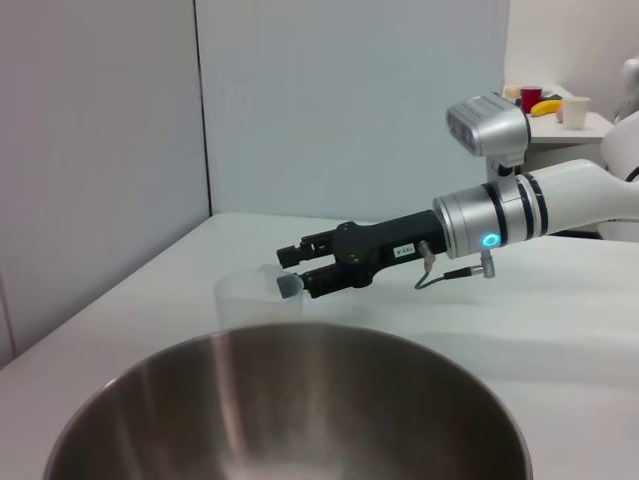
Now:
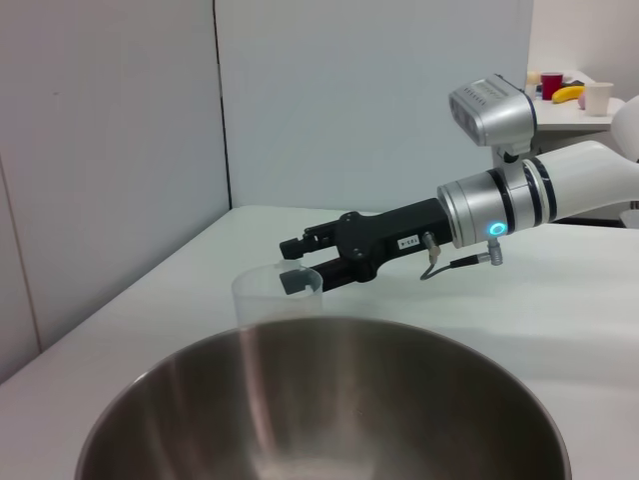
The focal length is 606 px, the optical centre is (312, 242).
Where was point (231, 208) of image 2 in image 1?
[211, 215]
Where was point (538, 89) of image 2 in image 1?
[517, 102]
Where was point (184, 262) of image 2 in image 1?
[162, 268]
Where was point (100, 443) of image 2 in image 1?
[69, 446]
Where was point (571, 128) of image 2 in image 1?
[552, 141]
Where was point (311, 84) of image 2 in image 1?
[292, 93]
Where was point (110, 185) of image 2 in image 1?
[88, 190]
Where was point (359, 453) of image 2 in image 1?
[329, 458]
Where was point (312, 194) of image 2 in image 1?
[292, 202]
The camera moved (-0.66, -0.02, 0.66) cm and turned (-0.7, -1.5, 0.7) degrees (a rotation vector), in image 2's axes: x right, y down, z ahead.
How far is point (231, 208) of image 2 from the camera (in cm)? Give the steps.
Match in image 1: (211, 215)
Lens distortion: small
Without the rotation = (211, 215) rotated by (0.7, 1.5, -0.7) degrees = (227, 209)
Shift in x = 227 − 231 = -4 px, too small to triangulate
Depth by eye ≈ 90.4 cm
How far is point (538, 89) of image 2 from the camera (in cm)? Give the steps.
Match in image 1: (517, 102)
Lens distortion: small
Without the rotation = (517, 102) rotated by (0.7, 1.5, -0.7) degrees = (534, 90)
Shift in x = 534 − 538 = -4 px, too small to triangulate
Depth by eye ≈ 195.0 cm
